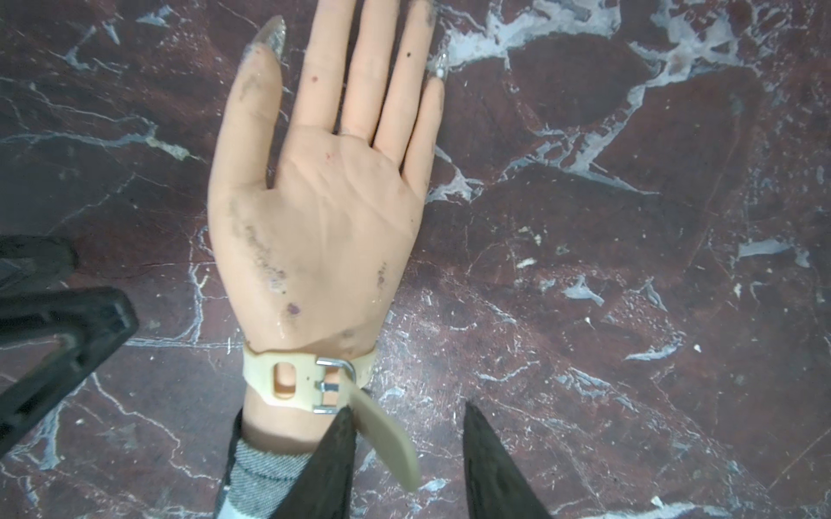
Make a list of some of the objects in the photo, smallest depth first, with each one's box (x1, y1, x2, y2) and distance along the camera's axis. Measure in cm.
1. gray fabric sleeve: [226, 439, 312, 519], 11.3 cm
2. mannequin hand: [208, 0, 444, 443], 11.8 cm

